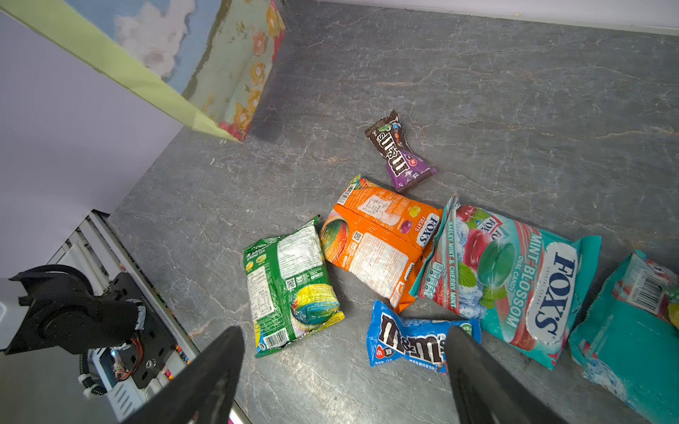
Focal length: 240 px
Q1. How far is the orange pouch from the fingertips along the camera's axes (x right, y down, z forward)? Express x, y, z in cm as the signed offset from the fingertips to it.
A1. [4.7, -2.0, 20.7]

Q2. Report the 3D vector pointing from the gripper's fingertips to the green packet. Axes: x right, y down, z forward. Units: cm.
A2. [-6.1, 6.0, 20.6]

